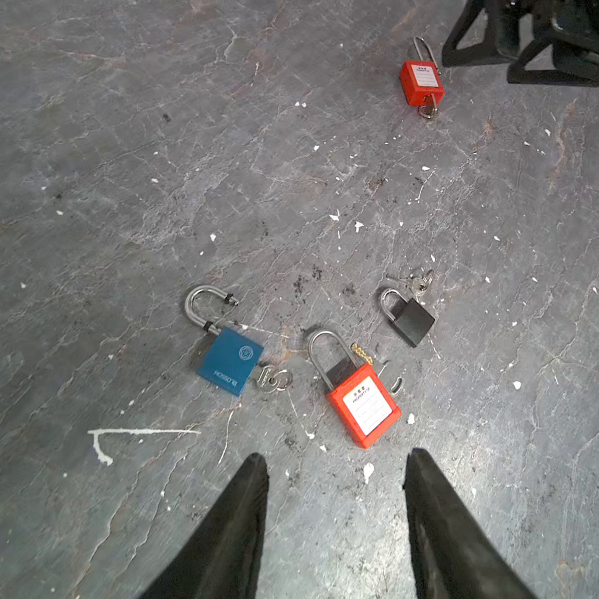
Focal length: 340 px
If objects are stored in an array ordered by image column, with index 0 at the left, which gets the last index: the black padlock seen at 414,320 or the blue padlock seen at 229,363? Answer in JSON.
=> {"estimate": "the black padlock"}
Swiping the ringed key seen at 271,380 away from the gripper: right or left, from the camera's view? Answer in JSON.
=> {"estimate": "left"}
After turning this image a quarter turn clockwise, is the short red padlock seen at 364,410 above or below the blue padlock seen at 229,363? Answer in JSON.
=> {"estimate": "below"}
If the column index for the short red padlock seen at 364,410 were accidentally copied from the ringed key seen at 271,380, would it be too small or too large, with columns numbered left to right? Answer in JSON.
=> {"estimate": "too small"}
